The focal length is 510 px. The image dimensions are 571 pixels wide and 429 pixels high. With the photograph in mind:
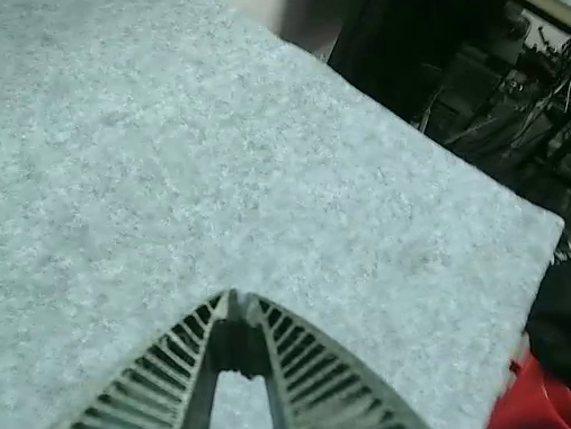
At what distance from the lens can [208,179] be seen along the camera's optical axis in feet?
1.093

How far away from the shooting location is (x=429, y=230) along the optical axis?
372mm

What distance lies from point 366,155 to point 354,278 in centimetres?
11.7

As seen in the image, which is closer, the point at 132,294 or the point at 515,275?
the point at 132,294

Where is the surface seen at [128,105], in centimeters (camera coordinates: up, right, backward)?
(7.5, -10.8, -34.9)

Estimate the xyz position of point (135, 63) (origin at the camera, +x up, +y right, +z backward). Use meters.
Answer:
(0.113, -0.112, -0.377)

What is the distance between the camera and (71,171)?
0.986 feet

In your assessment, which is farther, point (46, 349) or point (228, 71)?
point (228, 71)

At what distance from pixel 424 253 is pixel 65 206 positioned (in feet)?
0.767

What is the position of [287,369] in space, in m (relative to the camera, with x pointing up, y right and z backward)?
(-0.030, 0.000, -0.100)

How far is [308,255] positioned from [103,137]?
0.496ft

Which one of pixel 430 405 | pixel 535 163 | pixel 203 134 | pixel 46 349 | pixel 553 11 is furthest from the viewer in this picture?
pixel 535 163

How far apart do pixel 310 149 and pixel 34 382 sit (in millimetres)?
237

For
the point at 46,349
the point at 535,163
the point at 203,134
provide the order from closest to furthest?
the point at 46,349
the point at 203,134
the point at 535,163

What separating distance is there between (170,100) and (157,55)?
0.050m

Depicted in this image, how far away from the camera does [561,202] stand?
170.9cm

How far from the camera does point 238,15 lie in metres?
0.460

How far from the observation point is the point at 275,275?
305 mm

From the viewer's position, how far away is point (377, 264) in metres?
0.337

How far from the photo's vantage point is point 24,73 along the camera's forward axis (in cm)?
33.4

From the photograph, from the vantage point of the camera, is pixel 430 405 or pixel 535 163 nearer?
pixel 430 405

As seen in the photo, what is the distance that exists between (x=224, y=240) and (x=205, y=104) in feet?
0.394

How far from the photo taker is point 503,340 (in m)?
0.334
